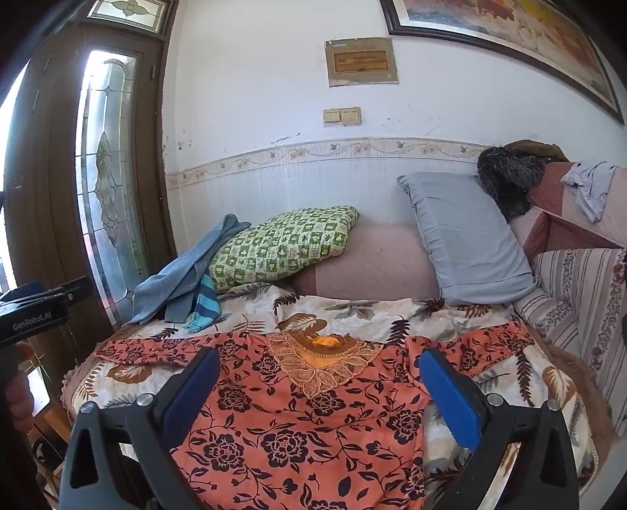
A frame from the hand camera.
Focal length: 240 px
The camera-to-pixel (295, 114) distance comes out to 957 mm.
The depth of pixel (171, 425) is 61 mm.
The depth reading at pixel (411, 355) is 464 mm.
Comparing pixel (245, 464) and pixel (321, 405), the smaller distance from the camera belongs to pixel (245, 464).
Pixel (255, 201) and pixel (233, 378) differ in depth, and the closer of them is pixel (233, 378).
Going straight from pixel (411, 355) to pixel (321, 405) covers 213 mm.
